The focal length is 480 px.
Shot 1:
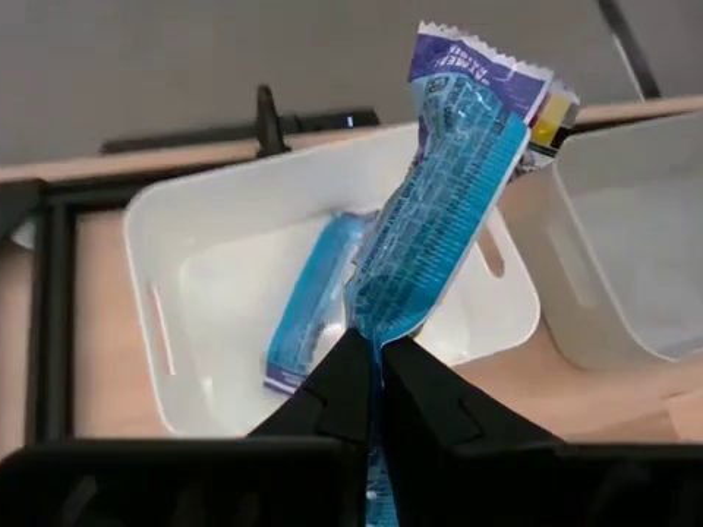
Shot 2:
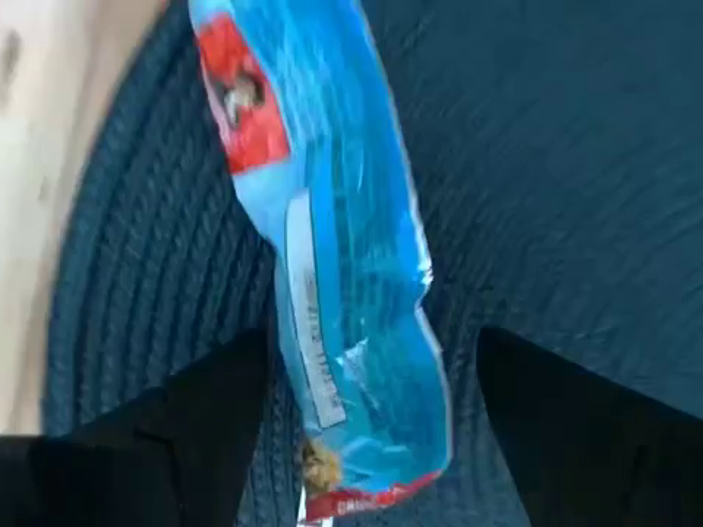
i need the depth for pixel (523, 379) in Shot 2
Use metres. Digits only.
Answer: 0.086
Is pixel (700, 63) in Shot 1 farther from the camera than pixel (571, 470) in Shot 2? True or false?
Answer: True.
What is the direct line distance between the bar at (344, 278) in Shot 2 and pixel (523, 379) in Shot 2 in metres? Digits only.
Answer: 0.037
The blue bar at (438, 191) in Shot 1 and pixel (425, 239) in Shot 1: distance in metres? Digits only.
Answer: 0.010
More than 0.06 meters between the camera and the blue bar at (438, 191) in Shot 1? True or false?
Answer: True.
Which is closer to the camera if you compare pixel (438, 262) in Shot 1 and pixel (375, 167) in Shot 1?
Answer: pixel (438, 262) in Shot 1
